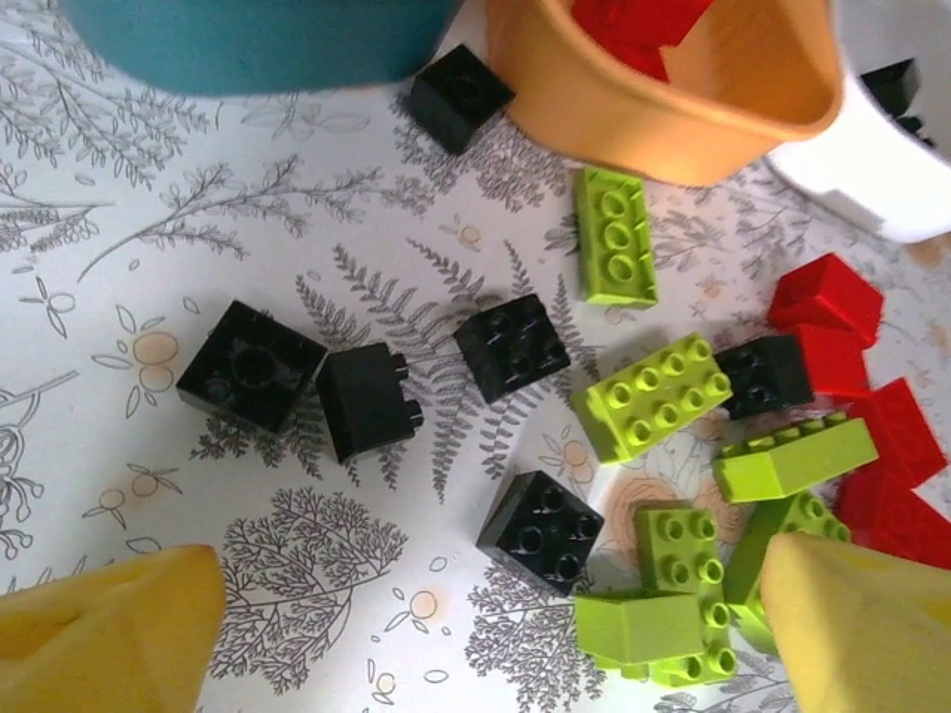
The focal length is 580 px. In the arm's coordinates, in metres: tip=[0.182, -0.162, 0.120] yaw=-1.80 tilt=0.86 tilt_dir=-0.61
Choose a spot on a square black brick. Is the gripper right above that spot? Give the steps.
Square black brick: at (510, 345)
Where the gripper would land: (359, 563)
Error right in the picture ≈ 0.047 m
Error up in the picture ≈ 0.075 m
Picture right, in the arm's axes = (cos(yaw), sin(yaw)) = (cos(-1.80), sin(-1.80)) = (-0.227, -0.974)
Picture up, in the arm's axes = (-sin(yaw), cos(yaw)) = (0.974, -0.227)
Move = error right × picture right + error up × picture up = 0.047 × (-0.227, -0.974) + 0.075 × (0.974, -0.227) = (0.062, -0.063) m
Target = tip + move = (0.182, -0.162) + (0.062, -0.063) = (0.244, -0.225) m
Length of the move = √(0.062² + (-0.063)²) = 0.088 m
Lined up (within 0.02 m)? 0.088 ≥ 0.02, so no
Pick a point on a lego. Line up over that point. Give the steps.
Lego: at (253, 367)
Where the gripper would land: (359, 563)
Error right in the picture ≈ -0.040 m
Error up in the picture ≈ 0.056 m
Picture right, in the arm's axes = (cos(yaw), sin(yaw)) = (cos(-1.80), sin(-1.80)) = (-0.227, -0.974)
Picture up, in the arm's axes = (-sin(yaw), cos(yaw)) = (0.974, -0.227)
Move = error right × picture right + error up × picture up = -0.040 × (-0.227, -0.974) + 0.056 × (0.974, -0.227) = (0.064, 0.026) m
Target = tip + move = (0.182, -0.162) + (0.064, 0.026) = (0.246, -0.136) m
Length of the move = √(0.064² + 0.026²) = 0.069 m
Lined up before moving (within 0.02 m)? 0.069 ≥ 0.02, so no
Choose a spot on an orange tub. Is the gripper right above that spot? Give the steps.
Orange tub: at (754, 73)
Where the gripper would land: (359, 563)
Error right in the picture ≈ 0.188 m
Error up in the picture ≈ 0.242 m
Picture right, in the arm's axes = (cos(yaw), sin(yaw)) = (cos(-1.80), sin(-1.80)) = (-0.227, -0.974)
Picture up, in the arm's axes = (-sin(yaw), cos(yaw)) = (0.974, -0.227)
Move = error right × picture right + error up × picture up = 0.188 × (-0.227, -0.974) + 0.242 × (0.974, -0.227) = (0.193, -0.238) m
Target = tip + move = (0.182, -0.162) + (0.193, -0.238) = (0.375, -0.400) m
Length of the move = √(0.193² + (-0.238)²) = 0.306 m
Lined up (within 0.02 m)? 0.306 ≥ 0.02, so no
